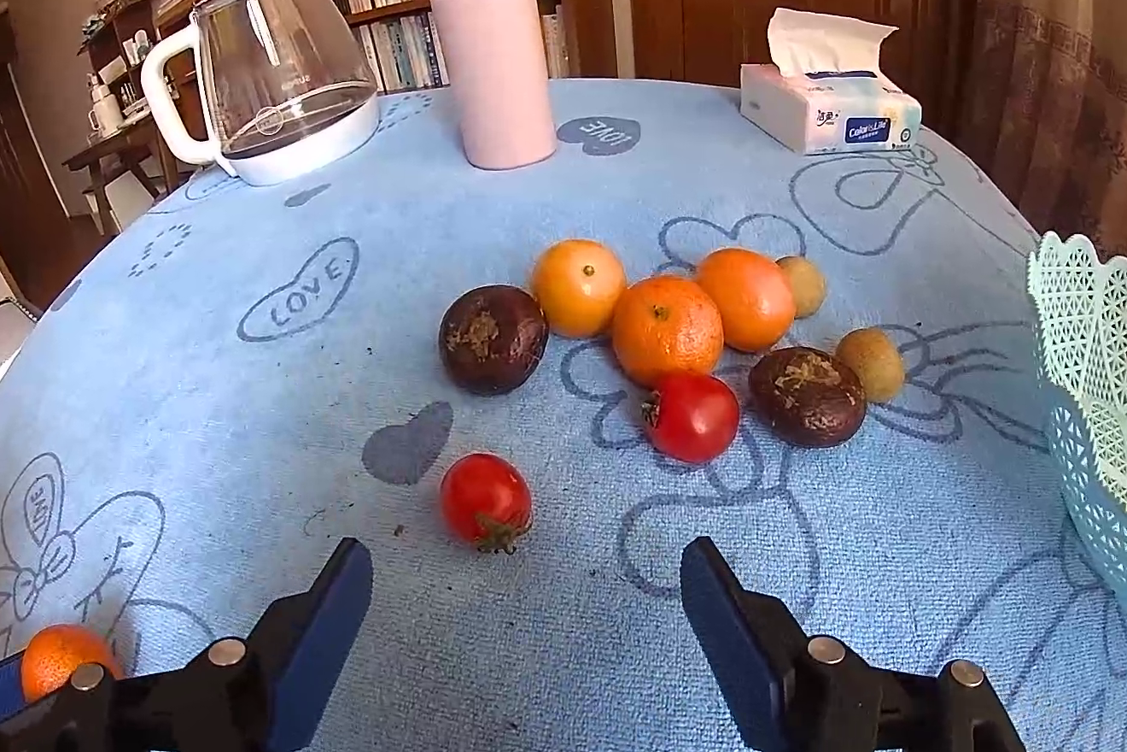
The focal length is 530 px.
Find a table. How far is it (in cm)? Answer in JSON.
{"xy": [187, 365], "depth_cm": 23.3}
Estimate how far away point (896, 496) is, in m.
0.141
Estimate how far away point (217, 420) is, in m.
0.204
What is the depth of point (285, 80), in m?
0.330
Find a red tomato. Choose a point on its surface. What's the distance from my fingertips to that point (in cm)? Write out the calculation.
Where the fingertips would meet: pixel (527, 555), depth: about 12.9 cm
Red tomato: pixel (486, 499), depth: about 14.1 cm
Ahead = object depth - fingertip depth = 14.1 - 12.9 = 1.2 cm
Right of the fingertips: about -1.1 cm
Down from the fingertips: about -1.3 cm
Distance = sqrt(ahead^2 + right^2 + down^2) = sqrt(1.2^2 + (-1.1)^2 + (-1.3)^2) = 2.1 cm
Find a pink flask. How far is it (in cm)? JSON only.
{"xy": [494, 49], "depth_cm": 25.8}
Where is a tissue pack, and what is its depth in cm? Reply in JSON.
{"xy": [827, 100], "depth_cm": 26.7}
